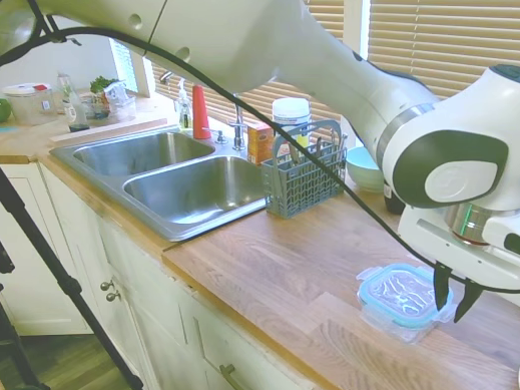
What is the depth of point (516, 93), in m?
0.34
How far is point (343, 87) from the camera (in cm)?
41.3
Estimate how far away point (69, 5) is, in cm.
23.6
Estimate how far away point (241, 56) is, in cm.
26.1
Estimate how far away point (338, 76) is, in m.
0.40
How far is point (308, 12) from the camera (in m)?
0.33
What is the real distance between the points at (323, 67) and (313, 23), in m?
0.05
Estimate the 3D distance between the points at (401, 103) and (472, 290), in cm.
27.0
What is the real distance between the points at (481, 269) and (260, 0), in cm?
38.7
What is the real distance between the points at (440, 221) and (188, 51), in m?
0.36
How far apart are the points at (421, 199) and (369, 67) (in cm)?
15.5
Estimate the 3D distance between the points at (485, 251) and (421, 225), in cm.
8.8
